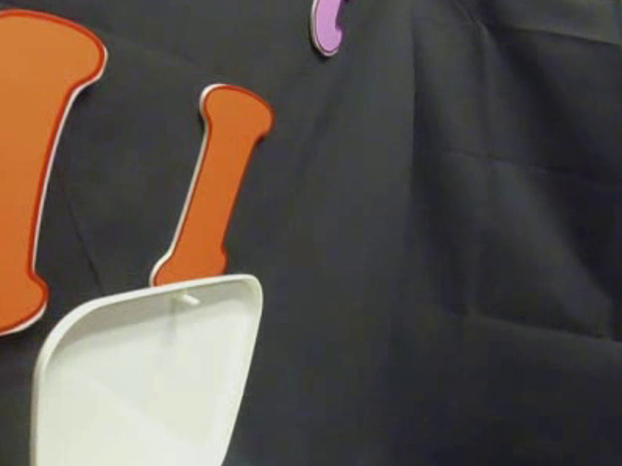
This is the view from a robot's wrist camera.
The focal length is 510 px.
What is the distance between the camera and the point at (72, 334)? -> 196 mm
At what distance from the camera does the point at (582, 354) appear? -> 912 mm
depth check: the point at (579, 371) beyond the point at (106, 416)? -> Yes
What's the depth to the point at (597, 300)? -> 924 mm
Give me the range from the camera to the point at (406, 351). -> 1022 mm
I want to know how far the point at (614, 420) is from the camera. -> 865 mm
